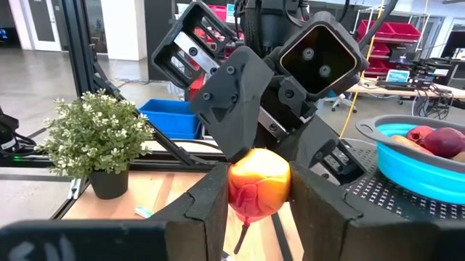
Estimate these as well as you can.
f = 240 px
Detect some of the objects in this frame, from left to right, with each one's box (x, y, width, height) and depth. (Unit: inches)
potted plant: [37, 90, 116, 109]; 16.0 in
blue plastic bin: [140, 99, 61, 40]; 83.3 in
red plastic bin: [194, 29, 21, 15]; 6.9 in
blue collapsible colander: [356, 115, 109, 89]; 12.1 in
red plastic bin: [371, 43, 19, 13]; 178.5 in
red plastic bin: [387, 22, 34, 18]; 172.8 in
black computer monitor: [389, 44, 28, 21]; 177.7 in
dark red fruit: [406, 125, 28, 21]; 15.5 in
dark red fruit: [424, 128, 40, 30]; 13.7 in

